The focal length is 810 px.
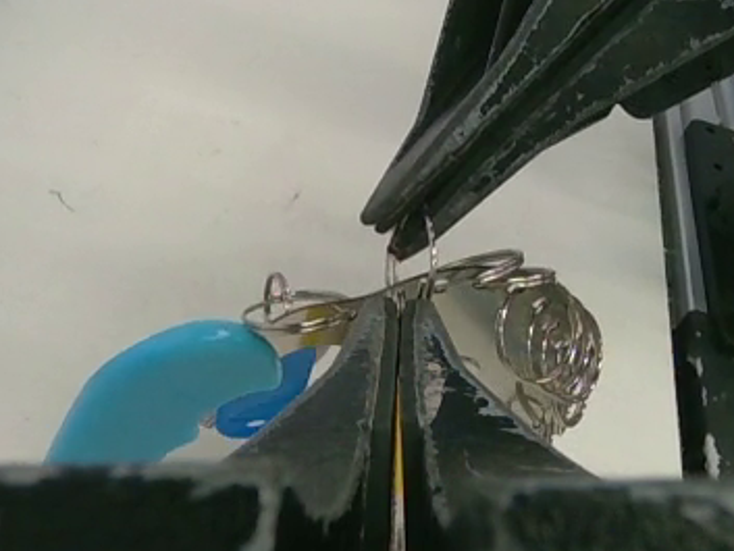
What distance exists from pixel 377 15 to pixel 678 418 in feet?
1.076

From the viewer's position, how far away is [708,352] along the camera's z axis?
1.330 ft

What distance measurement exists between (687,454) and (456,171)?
0.280 m

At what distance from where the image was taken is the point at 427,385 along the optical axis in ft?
0.334

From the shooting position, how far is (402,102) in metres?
0.490

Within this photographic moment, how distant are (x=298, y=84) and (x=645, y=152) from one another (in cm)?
22.7

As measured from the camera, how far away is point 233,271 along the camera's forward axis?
1.244 ft

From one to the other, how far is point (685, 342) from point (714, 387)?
0.030 meters

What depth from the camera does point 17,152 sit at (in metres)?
0.397

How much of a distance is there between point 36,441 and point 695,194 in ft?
1.258

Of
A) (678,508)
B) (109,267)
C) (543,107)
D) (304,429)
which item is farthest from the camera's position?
(109,267)

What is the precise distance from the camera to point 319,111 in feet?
1.535

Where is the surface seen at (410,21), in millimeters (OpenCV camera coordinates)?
(31, -177, 553)

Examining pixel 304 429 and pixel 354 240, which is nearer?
pixel 304 429

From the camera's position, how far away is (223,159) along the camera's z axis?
1.393 feet

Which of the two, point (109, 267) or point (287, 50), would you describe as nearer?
point (109, 267)

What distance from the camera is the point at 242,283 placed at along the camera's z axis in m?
0.375

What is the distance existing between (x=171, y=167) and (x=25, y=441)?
0.520 feet

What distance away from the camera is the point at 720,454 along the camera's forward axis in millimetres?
367

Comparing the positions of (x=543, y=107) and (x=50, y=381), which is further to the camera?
(x=50, y=381)

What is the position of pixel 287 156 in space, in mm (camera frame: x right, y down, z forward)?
(-42, -64, 436)

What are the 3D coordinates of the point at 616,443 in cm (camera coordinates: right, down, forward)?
(11.1, 7.5, 36.1)

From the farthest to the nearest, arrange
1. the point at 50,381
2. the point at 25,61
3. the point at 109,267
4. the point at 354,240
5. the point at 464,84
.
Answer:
1. the point at 25,61
2. the point at 354,240
3. the point at 109,267
4. the point at 50,381
5. the point at 464,84
